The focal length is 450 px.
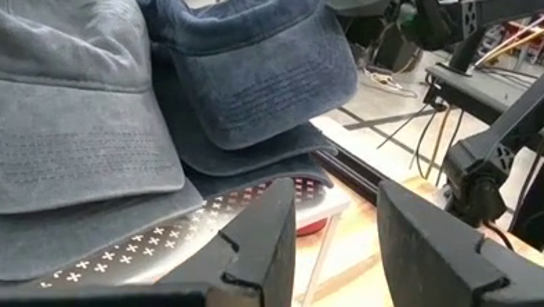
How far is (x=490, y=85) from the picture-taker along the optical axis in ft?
3.408

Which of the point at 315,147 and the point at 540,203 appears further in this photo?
the point at 540,203

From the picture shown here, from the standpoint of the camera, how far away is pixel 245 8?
351 millimetres

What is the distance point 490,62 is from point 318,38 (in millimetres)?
953

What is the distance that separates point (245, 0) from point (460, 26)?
26.8cm

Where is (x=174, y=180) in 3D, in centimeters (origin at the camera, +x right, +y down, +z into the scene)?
(-6.5, 1.8, 30.7)

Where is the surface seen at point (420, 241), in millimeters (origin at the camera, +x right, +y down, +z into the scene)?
(26, 15, 77)

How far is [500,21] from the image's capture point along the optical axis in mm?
493

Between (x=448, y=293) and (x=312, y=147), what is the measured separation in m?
0.312

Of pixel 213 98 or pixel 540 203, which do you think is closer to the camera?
pixel 213 98

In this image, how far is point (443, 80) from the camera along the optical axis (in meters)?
1.044

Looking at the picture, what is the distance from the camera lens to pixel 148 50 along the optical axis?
1.176 ft

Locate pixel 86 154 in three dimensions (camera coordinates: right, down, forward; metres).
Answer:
(-0.108, 0.000, 0.267)

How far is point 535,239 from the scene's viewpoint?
90.0 cm

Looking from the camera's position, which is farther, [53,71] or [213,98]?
[213,98]

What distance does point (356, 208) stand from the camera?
2.331 feet

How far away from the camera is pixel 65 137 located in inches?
10.41

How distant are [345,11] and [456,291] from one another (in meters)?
0.323

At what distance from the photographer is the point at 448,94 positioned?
1051 millimetres

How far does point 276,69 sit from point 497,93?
0.824m

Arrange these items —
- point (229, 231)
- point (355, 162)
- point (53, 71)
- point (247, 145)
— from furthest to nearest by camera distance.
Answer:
point (355, 162), point (247, 145), point (53, 71), point (229, 231)

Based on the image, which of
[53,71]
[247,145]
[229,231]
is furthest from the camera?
[247,145]

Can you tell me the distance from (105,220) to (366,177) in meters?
0.588
